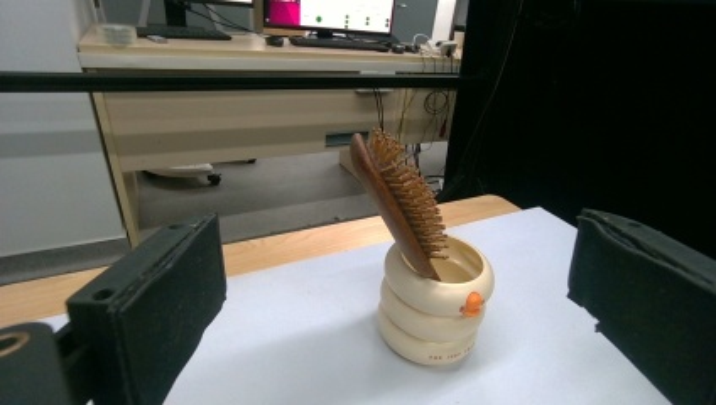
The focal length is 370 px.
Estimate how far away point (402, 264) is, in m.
0.33
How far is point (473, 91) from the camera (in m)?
1.47
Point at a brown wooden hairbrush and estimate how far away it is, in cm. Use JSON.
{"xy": [390, 179], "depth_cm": 26.2}
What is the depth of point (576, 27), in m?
1.32
